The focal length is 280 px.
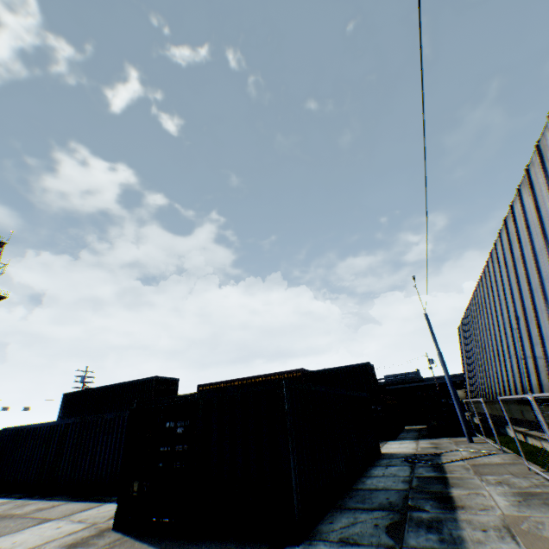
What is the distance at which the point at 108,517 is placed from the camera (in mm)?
8162

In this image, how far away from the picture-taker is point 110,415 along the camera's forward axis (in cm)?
1263

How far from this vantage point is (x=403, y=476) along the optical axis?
31.5 ft

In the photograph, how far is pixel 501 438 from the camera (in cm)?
1646

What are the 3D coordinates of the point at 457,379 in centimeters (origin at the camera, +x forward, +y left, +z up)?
(5327, -3534, -2033)

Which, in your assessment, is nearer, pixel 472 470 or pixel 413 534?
pixel 413 534

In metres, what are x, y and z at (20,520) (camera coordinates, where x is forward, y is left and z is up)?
(8.66, 7.99, -7.76)

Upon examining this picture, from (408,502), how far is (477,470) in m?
4.43

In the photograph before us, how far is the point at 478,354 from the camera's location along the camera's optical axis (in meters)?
25.9

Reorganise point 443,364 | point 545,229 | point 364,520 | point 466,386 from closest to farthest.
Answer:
point 364,520
point 545,229
point 443,364
point 466,386

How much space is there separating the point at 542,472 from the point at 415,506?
521 cm

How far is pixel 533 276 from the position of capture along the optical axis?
12799 mm

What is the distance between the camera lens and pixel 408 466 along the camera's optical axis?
36.6 feet

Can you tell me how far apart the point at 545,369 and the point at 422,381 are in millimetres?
51770

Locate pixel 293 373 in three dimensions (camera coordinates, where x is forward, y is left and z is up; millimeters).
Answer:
(25547, -1777, -9194)

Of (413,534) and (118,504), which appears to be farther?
(118,504)

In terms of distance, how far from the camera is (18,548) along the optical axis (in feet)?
21.1

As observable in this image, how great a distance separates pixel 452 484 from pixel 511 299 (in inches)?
482

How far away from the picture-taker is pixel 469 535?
504cm

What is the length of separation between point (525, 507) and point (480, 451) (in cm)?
844

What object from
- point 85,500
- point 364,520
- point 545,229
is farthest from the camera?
point 545,229

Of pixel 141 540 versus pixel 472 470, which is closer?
pixel 141 540

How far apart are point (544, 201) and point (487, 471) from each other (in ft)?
34.6
